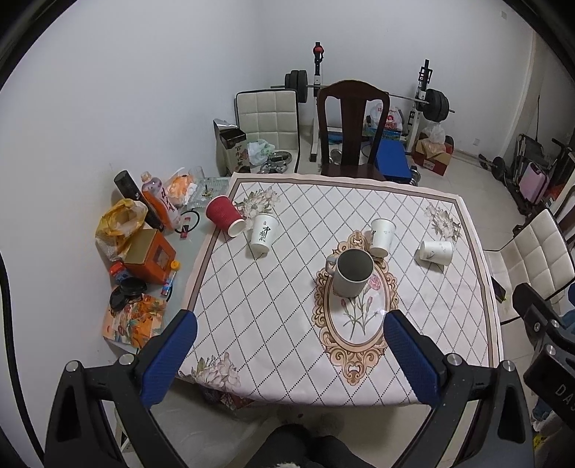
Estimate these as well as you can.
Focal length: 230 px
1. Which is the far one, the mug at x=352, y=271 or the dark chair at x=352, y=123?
The dark chair.
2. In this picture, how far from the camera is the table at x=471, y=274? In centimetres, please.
About 51.1 centimetres.
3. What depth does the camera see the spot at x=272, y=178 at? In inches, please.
About 31.4 inches.
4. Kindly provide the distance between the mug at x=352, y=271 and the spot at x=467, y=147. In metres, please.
About 2.850 metres.
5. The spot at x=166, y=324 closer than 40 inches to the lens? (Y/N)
Y.
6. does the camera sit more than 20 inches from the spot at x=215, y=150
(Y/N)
Y.
